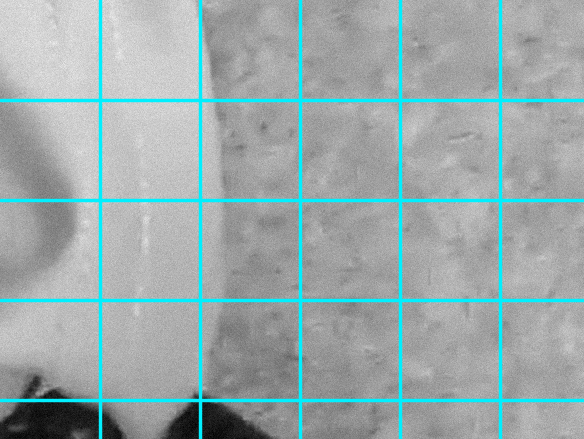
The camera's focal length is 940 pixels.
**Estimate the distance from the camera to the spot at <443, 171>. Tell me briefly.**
I'd estimate 22.3 centimetres.

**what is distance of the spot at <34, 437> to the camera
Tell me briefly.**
Around 11.3 centimetres.

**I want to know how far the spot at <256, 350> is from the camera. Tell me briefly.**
Looks like 20.9 centimetres.

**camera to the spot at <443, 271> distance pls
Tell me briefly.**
I'd say 22.9 centimetres.

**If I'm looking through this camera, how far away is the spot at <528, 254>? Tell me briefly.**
24.0 centimetres from the camera.

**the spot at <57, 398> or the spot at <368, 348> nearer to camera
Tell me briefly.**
The spot at <57, 398>.

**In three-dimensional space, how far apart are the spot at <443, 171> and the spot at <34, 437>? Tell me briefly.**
I'd say 13.4 centimetres.

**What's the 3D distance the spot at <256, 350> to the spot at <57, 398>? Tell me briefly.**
Roughly 9.0 centimetres.

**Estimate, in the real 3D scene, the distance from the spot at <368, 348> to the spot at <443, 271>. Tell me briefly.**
Roughly 2.6 centimetres.

